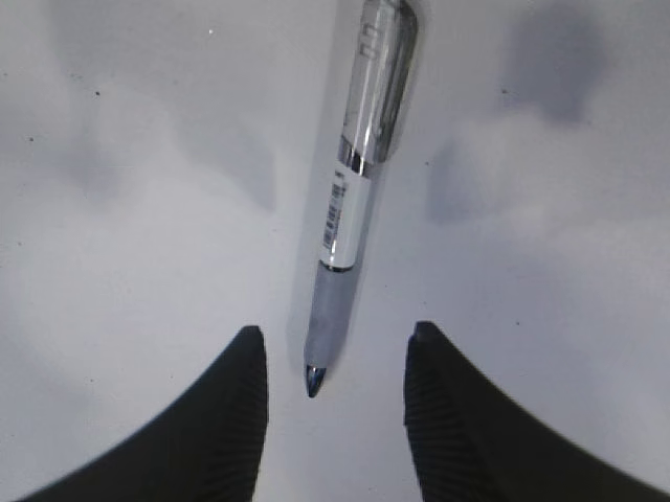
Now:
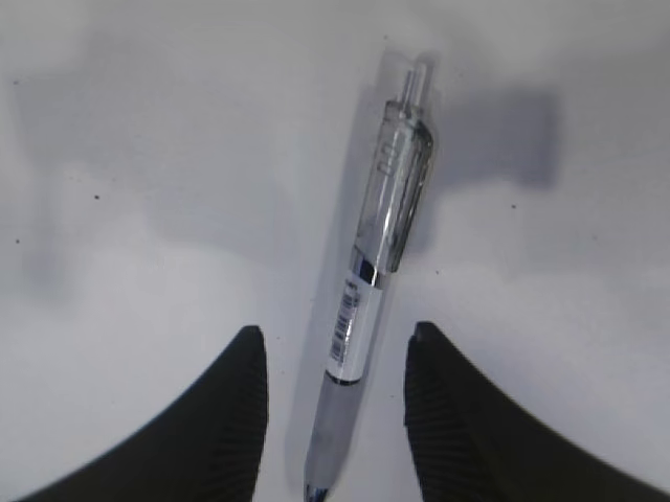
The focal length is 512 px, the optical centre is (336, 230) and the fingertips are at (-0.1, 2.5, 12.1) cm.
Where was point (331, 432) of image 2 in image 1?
[326, 318]
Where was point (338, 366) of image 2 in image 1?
[330, 254]
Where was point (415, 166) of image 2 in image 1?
[399, 50]
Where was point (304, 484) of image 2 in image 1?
[304, 365]
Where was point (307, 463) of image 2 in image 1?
[306, 345]
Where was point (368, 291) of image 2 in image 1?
[356, 180]
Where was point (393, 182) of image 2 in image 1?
[377, 66]
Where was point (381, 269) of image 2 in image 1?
[368, 158]
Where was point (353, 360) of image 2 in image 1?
[344, 247]
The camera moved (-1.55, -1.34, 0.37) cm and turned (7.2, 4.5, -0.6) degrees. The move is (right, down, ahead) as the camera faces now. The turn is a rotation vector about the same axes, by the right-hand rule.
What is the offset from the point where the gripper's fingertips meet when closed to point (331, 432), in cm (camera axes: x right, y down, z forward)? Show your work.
Match in image 1: (326, 318)
Lens distortion: small
With the camera's turn undone = (326, 318) rotated by (-7.2, -4.5, 0.6) degrees = (283, 386)
Shift in x = 283 - 331 = -48 px
Pixels from centre = 283 - 336 = -53 px
Depth = (focal length × move right - pixels from centre × move ahead) / shift = (512 × (-1.55) - (-53) × 0.37) / (-48) = (-793.6 - (-19.61)) / (-48) = -773.99 / (-48) = 16.1 cm
Right of the camera = (x - centre x) × depth / focal length = (331 - 336) × 16.1 / 512 = -0.2 cm
Down from the camera = (y - centre y) × depth / focal length = (432 - 230) × 16.1 / 512 = 6.4 cm
Offset = (right, down, depth) - fingertips = (-0.2, 6.4, 16.1) - (-0.1, 2.5, 12.1) = (-0.1, 3.9, 4.0) cm
Is that point where the fingertips would close? no
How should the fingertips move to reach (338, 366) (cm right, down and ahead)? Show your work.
Match in image 1: (330, 254)
Lens distortion: small
With the camera's turn undone = (330, 254) rotated by (-7.2, -4.5, 0.6) degrees = (289, 319)
Shift in x = 289 - 338 = -49 px
Pixels from centre = 289 - 336 = -47 px
Depth = (focal length × move right - pixels from centre × move ahead) / shift = (512 × (-1.55) - (-47) × 0.37) / (-49) = (-793.6 - (-17.39)) / (-49) = -776.21 / (-49) = 15.8 cm
Right of the camera = (x - centre x) × depth / focal length = (338 - 336) × 15.8 / 512 = 0.1 cm
Down from the camera = (y - centre y) × depth / focal length = (366 - 230) × 15.8 / 512 = 4.2 cm
Offset = (right, down, depth) - fingertips = (0.1, 4.2, 15.8) - (-0.1, 2.5, 12.1) = (0.2, 1.7, 3.7) cm
Is that point where the fingertips would close? no
